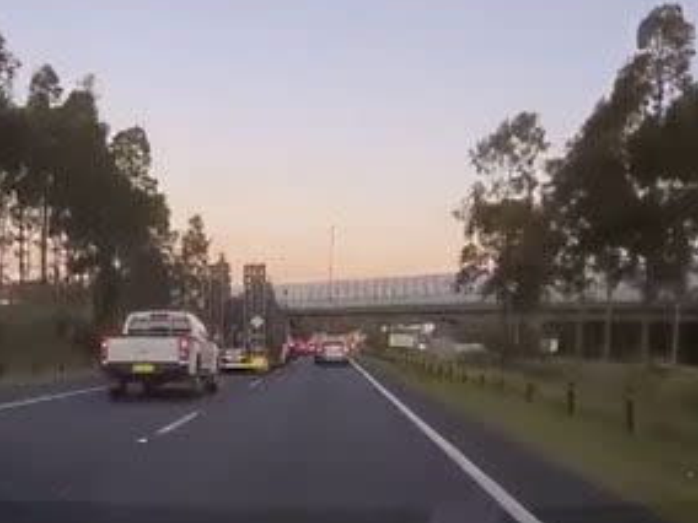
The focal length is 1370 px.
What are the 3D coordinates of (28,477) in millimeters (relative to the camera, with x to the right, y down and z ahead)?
(-2843, 1918, 11946)

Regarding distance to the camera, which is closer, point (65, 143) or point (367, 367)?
point (65, 143)

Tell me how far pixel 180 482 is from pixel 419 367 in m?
52.2

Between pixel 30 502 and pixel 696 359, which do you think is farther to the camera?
pixel 696 359

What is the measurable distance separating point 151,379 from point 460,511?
20.7 metres

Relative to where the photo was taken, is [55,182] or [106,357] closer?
[55,182]

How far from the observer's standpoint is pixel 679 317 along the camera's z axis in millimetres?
49215

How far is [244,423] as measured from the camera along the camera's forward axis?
71.2ft

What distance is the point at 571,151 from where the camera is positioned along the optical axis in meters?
40.8

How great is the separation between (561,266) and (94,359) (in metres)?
21.5

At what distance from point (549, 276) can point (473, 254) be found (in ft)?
44.7

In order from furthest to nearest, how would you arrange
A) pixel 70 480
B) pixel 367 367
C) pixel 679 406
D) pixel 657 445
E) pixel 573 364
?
pixel 367 367
pixel 573 364
pixel 679 406
pixel 657 445
pixel 70 480

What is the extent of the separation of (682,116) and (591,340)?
40.9 m

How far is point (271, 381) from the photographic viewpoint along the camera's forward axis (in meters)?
46.1

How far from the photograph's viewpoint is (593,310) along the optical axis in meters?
58.3

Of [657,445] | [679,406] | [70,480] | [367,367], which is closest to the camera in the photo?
[70,480]

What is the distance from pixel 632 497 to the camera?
12.4 m

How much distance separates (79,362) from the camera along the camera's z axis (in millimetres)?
32755

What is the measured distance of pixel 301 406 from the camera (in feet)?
92.0

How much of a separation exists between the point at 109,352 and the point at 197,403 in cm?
301

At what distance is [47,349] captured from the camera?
23320 mm

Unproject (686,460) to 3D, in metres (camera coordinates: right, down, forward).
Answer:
(4.00, 2.38, 16.68)

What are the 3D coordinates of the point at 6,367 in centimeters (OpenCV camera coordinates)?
(-550, 169, 2165)
